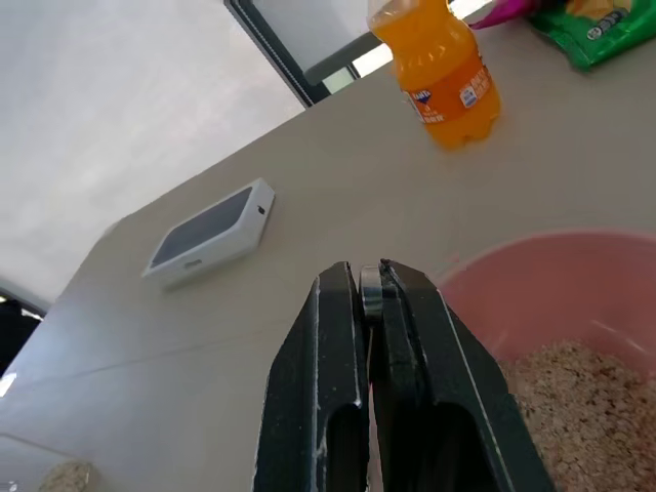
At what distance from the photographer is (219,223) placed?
45.5 centimetres

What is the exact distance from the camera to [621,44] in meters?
0.28

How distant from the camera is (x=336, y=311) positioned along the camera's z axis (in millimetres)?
72

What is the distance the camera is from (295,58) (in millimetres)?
747

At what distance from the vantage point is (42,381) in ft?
1.92

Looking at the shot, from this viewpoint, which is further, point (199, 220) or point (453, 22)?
point (199, 220)

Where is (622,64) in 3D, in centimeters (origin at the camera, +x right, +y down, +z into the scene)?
(21.5, -12.9, 28.6)

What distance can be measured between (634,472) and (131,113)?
1019 millimetres

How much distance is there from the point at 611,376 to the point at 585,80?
23.2 cm

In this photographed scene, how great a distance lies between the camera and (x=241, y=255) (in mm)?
445

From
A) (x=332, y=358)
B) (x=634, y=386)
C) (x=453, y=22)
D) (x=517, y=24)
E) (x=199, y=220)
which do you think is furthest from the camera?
(x=199, y=220)

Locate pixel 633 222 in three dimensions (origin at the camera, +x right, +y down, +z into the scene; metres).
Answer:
(0.162, -0.011, 0.208)

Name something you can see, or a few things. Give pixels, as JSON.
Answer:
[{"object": "bowl", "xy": [533, 271]}]

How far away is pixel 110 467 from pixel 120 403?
7.1 centimetres

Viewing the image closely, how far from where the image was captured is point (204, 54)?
79.8 cm

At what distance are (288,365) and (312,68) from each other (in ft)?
2.51

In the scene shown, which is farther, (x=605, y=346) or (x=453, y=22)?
(x=453, y=22)

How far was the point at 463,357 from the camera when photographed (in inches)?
2.50
